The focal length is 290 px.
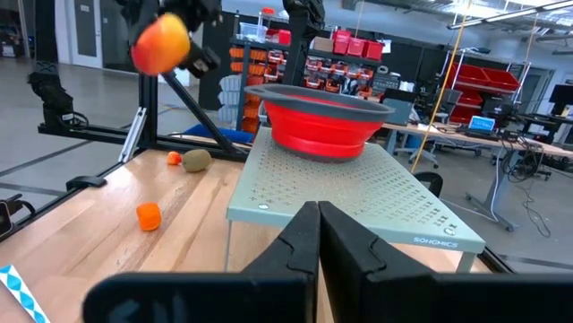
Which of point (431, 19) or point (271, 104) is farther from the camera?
point (431, 19)

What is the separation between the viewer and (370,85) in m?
2.335

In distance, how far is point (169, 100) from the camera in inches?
181.04

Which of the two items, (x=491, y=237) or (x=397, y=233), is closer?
(x=397, y=233)

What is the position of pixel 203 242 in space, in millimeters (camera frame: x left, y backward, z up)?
(127, -434, -119)

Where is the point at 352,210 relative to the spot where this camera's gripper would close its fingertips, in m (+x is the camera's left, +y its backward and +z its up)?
(-0.050, -0.163, -0.026)

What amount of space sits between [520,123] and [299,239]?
3.602 m

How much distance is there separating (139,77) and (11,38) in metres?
6.091

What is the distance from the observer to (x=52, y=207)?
454 millimetres

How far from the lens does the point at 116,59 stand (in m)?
4.973

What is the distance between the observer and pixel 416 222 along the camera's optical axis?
267mm

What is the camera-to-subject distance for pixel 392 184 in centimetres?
35.4

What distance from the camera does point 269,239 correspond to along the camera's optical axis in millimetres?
470

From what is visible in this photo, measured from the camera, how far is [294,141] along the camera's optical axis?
384 millimetres

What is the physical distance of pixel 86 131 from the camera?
2.506 feet

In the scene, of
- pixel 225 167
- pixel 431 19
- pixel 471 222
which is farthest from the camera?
pixel 431 19

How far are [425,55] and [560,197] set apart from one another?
8.934ft

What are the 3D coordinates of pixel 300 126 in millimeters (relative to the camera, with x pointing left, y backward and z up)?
(-16, -365, 47)

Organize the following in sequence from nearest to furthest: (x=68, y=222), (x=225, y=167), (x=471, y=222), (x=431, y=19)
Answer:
(x=68, y=222)
(x=225, y=167)
(x=471, y=222)
(x=431, y=19)

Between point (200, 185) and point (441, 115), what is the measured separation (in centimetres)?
354.0

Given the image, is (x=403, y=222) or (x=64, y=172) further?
(x=64, y=172)

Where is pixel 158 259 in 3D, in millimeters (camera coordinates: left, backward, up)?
(173, -385, -129)

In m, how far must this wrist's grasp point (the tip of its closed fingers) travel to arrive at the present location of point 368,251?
0.044

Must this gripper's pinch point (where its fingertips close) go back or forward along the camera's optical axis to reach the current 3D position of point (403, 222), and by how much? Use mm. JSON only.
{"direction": "forward", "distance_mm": 154}

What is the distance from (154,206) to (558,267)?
295.6cm

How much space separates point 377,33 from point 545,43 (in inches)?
105.73

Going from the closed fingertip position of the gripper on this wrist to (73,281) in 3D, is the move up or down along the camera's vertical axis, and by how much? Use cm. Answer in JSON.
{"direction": "down", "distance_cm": 11.8}
